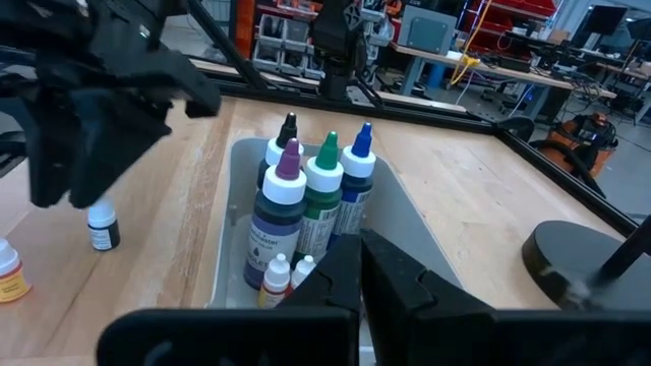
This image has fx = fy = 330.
Input: How far is point [312, 134] from where the picture was taken? Give it in centimetres.
Output: 50.9
Input: Depth reading at point [113, 294]? Give it in centimetres.
Output: 22.3
Input: Point [139, 134] closer than 11 centimeters to the lens? (Y/N)
Output: N.
Input: From where the camera is, is point [597, 179] the more distant one compared to point [195, 292]? (Y/N)
Output: Y.
Input: What is the Euclidean distance between point [139, 134] and point [312, 134]? Give it in centimetres.
Output: 29.8
